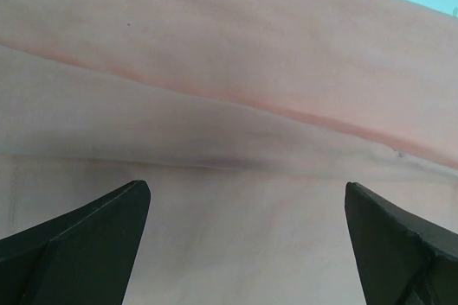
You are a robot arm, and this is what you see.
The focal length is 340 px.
**Question:** What's the along-axis gap between the gripper tips and the cloth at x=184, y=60? A rough figure will do.
**Answer:** 6 cm

**Question:** How far is the cloth laterally from where the fingertips are? A rough figure will do.
**Answer:** 3 cm left

